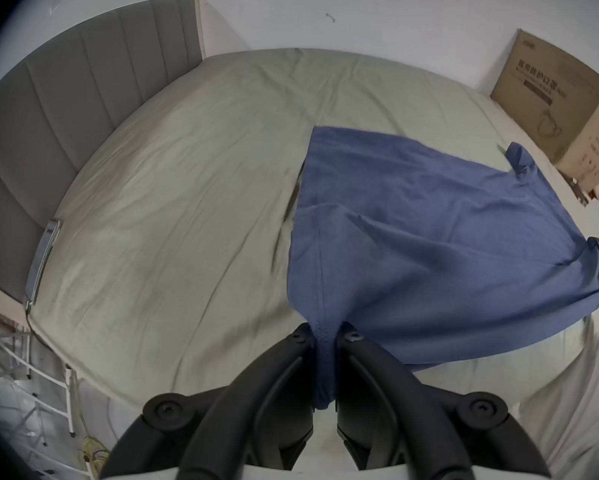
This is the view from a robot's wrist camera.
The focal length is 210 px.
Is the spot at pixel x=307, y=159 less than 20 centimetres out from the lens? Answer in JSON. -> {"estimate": false}
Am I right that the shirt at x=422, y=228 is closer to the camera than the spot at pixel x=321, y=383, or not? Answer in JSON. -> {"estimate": false}
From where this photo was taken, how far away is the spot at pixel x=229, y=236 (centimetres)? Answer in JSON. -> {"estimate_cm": 21.8}
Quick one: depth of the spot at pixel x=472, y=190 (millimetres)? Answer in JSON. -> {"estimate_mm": 239}
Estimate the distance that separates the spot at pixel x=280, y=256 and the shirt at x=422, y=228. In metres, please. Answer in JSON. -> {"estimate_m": 0.154}
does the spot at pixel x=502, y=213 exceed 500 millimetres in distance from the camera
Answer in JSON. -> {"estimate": false}
